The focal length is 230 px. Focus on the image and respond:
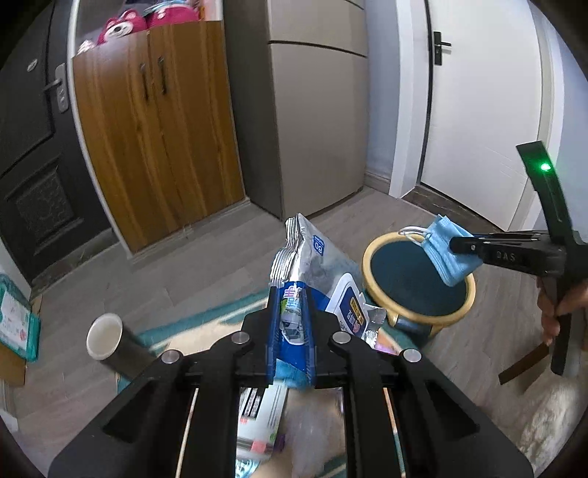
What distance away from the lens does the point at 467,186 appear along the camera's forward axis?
1021 millimetres

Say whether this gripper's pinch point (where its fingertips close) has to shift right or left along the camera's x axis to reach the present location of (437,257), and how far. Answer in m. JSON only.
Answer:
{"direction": "right", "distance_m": 0.176}

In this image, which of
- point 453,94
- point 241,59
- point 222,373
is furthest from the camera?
point 453,94

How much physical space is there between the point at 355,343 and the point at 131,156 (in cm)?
87.1

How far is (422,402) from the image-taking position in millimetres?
44

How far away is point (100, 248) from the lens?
973 millimetres

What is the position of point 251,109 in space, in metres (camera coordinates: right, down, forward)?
(-0.155, -0.510, 0.761)

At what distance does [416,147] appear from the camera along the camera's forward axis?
41.81 inches

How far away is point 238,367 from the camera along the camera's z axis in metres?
0.067

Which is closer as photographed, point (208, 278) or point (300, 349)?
point (300, 349)

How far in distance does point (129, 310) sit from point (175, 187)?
511 mm

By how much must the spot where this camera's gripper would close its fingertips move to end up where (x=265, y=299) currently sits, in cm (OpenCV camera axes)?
(-4.8, 7.5, 28.5)

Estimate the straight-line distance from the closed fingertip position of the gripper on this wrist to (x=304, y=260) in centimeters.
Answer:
2.5

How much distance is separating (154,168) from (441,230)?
87.2 centimetres

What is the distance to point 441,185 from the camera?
118.8 cm

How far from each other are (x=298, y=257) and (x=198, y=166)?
2.748 feet

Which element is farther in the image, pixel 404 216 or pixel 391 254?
pixel 404 216

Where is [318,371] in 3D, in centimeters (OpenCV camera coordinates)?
(0.9, 4.4, 6.7)

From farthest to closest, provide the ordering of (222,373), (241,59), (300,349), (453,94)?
(453,94)
(241,59)
(300,349)
(222,373)

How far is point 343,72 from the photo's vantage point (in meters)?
0.735

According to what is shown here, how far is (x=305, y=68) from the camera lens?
24.98 inches

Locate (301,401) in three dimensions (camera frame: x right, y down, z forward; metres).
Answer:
(0.015, 0.229, 0.265)

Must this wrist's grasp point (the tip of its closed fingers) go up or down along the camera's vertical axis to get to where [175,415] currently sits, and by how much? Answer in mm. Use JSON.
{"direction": "down", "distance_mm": 19}

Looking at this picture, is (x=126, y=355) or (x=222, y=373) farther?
(x=126, y=355)

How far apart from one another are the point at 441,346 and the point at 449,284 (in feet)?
1.515

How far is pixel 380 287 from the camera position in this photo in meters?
0.381

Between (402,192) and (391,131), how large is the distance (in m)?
0.352
